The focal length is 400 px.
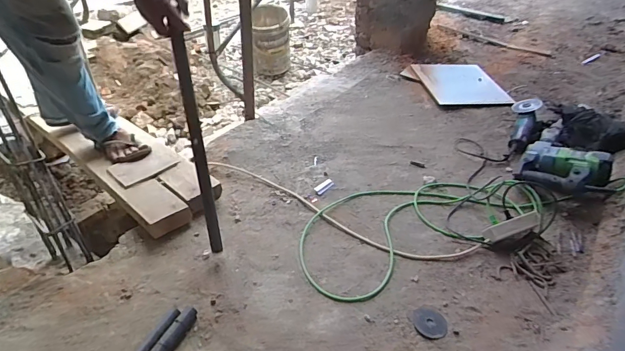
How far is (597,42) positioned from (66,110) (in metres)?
2.653

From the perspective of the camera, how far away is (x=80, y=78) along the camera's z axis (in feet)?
3.820

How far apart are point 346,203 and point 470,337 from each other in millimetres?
487

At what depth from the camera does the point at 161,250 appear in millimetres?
1063

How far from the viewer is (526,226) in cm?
107.6

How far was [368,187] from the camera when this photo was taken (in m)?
1.291

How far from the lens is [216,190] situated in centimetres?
115.9

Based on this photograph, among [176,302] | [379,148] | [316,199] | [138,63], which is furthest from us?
[138,63]

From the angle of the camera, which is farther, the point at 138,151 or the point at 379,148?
the point at 379,148

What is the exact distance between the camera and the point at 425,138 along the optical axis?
1.477m

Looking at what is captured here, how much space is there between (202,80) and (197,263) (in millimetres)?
1778

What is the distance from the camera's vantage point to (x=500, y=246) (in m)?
1.090

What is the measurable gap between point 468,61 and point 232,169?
1.376m

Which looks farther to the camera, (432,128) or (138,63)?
(138,63)

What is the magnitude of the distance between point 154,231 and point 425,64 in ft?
4.919

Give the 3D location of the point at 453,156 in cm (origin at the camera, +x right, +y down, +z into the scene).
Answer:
(50.2, -6.8, 141.0)

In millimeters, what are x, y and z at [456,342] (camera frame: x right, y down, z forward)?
(319, 370, 892)

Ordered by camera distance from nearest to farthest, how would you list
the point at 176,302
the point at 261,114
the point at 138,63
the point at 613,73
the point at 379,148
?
the point at 176,302
the point at 379,148
the point at 261,114
the point at 613,73
the point at 138,63

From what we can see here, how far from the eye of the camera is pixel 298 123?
152.7 centimetres

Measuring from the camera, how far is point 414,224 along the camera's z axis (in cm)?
116.3

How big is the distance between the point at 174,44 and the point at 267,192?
1.751 feet

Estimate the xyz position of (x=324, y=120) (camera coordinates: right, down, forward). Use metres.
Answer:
(0.046, -0.218, 1.556)

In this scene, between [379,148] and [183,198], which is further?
[379,148]
